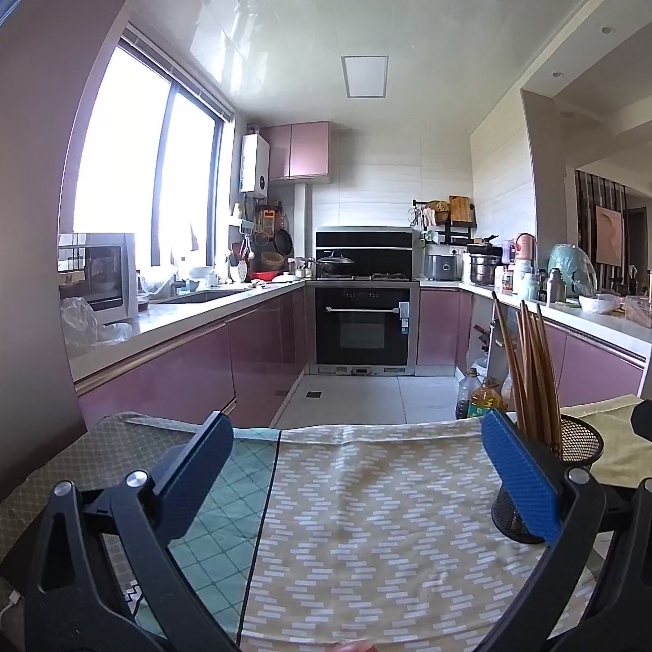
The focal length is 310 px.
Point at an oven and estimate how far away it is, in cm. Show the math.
Position in the image: (361, 331)
Edges: (311, 326), (417, 328)
Apparent size = √((417 - 311)² + (328 - 326)²) = 106 px
Actual size ≈ 85.9 cm
Depth = focal length × actual size / apparent size = 310 × 85.9 / 106 = 251.2 cm
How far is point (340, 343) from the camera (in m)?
2.544
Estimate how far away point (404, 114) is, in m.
2.243
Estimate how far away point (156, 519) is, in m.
0.055
